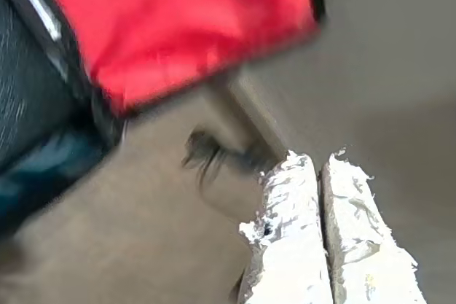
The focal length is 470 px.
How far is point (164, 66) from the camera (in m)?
0.373
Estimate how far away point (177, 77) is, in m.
0.379
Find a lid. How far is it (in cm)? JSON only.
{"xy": [165, 9], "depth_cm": 35.7}
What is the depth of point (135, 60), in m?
0.366
